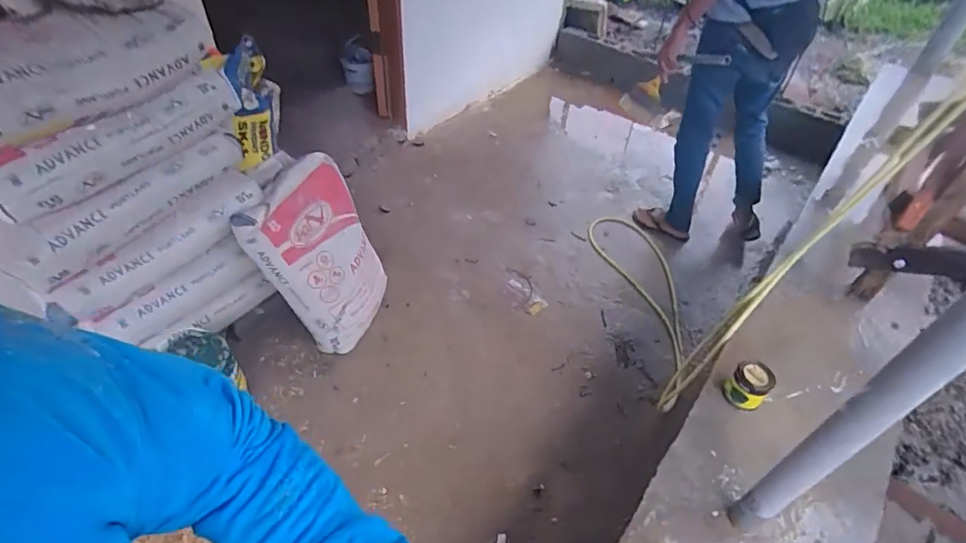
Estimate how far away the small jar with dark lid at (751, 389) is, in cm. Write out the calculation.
Opposite edges: (765, 365), (732, 405)
True span ≈ 10.5 cm
Apparent span = √((765 - 732)² + (405 - 365)²) = 52 px
Focal length ≈ 510 px
Distance = focal length · true span / apparent span = 510 · 10.5 / 52 = 103.0 cm
